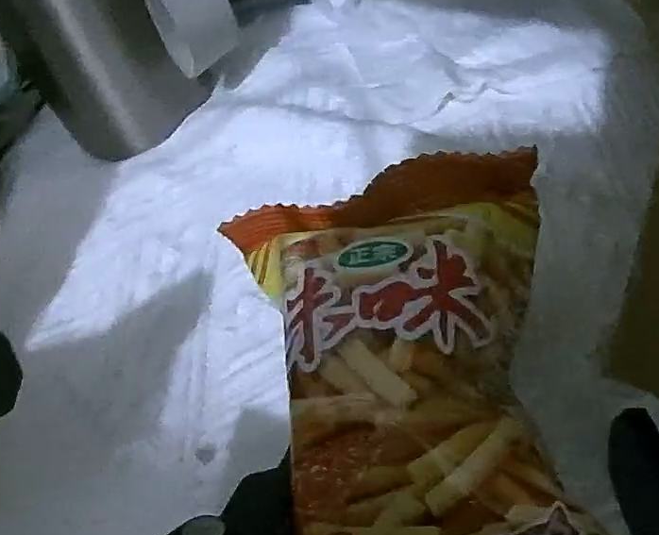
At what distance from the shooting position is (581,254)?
13.9cm

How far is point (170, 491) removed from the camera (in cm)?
13.7

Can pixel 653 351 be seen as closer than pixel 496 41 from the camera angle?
Yes

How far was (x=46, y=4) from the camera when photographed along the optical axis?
0.587 ft

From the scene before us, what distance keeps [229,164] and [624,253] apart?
0.451 feet

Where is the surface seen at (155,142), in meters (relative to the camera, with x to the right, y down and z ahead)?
(-0.076, -0.051, 0.236)

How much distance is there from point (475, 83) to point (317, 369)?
0.140m

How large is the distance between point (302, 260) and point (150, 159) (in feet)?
0.496

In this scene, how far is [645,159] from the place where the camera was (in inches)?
5.95

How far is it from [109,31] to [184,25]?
2.9 centimetres

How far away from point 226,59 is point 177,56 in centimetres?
4.5

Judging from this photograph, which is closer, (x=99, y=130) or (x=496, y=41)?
(x=496, y=41)

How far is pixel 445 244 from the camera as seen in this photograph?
0.098 metres

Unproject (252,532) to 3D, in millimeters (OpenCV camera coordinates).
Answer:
(-13, 39, 79)

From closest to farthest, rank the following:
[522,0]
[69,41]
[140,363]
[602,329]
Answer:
1. [602,329]
2. [140,363]
3. [69,41]
4. [522,0]

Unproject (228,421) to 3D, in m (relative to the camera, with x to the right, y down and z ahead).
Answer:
(-0.027, 0.039, 0.144)

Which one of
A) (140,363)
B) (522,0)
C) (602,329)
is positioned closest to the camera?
(602,329)

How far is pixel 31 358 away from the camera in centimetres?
18.5

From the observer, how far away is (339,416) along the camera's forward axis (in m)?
0.087

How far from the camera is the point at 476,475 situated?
81 mm

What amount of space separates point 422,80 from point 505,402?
0.145 meters

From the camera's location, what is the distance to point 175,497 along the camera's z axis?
13.6 cm

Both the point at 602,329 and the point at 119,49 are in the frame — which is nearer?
the point at 602,329
